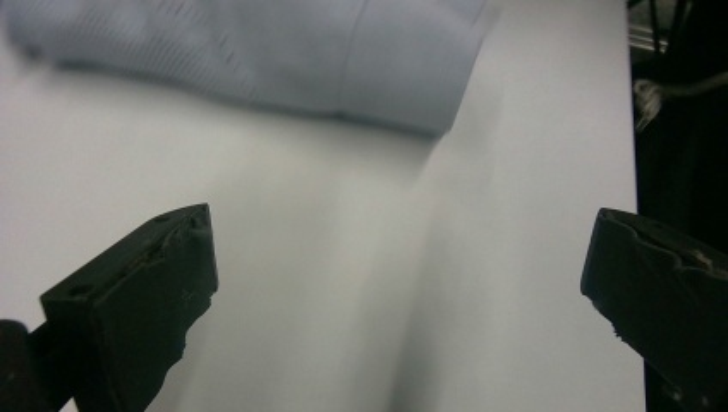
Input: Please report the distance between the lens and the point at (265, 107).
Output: About 21.6 centimeters from the camera.
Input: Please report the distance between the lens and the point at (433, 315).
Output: About 16.7 centimeters from the camera.
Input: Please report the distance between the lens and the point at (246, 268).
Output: About 17.6 centimeters from the camera.
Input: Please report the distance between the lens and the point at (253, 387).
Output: About 15.5 centimeters from the camera.
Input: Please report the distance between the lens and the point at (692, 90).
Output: About 26.4 centimeters from the camera.
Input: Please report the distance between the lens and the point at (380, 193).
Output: About 19.3 centimeters from the camera.
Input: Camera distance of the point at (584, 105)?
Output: Somewhere near 21.7 centimeters.
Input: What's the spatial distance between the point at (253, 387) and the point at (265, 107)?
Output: My estimate is 14.7 centimeters.
